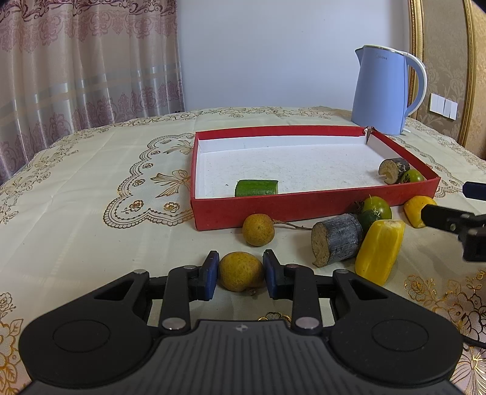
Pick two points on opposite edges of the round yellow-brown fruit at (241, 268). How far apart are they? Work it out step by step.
Real size ≈ 2.6 cm
Edges: (240, 292), (242, 251)
Apparent size = √((242 − 240)² + (292 − 251)²) = 41 px
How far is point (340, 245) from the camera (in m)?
0.151
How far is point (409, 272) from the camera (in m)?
0.148
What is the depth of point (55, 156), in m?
0.407
